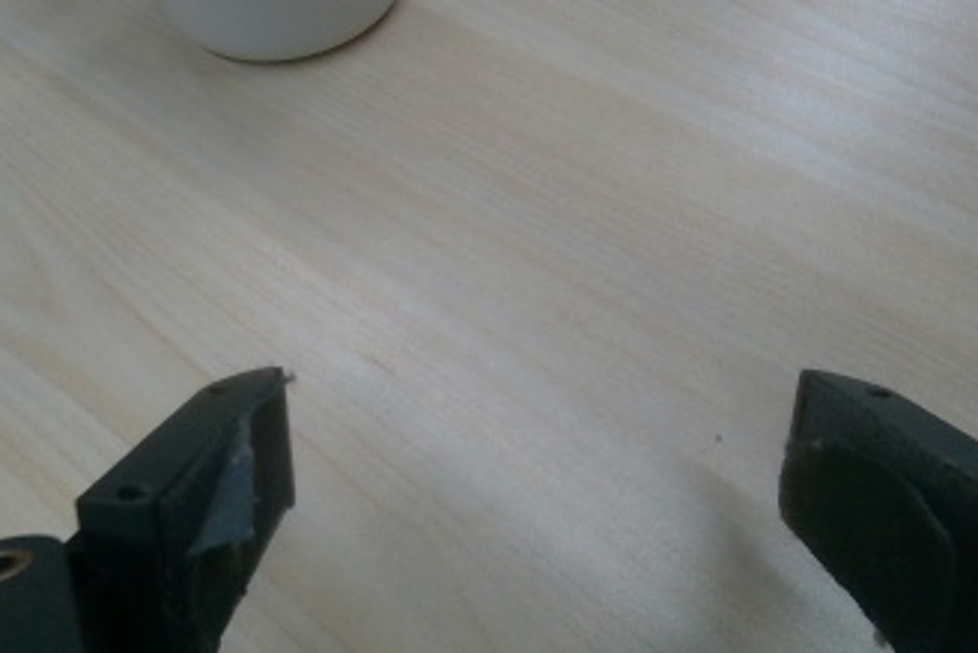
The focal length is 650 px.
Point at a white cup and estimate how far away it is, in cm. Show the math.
Location: (263, 31)
Edge pixels: (183, 31), (362, 31)
Apparent size = 362 - 183 = 179 px
Physical size ~ 5.1 cm
Distance = focal length * physical size / apparent size = 650 * 5.1 / 179 = 18.5 cm
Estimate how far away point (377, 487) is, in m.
0.123
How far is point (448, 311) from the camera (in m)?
0.140
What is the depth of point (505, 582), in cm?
11.4
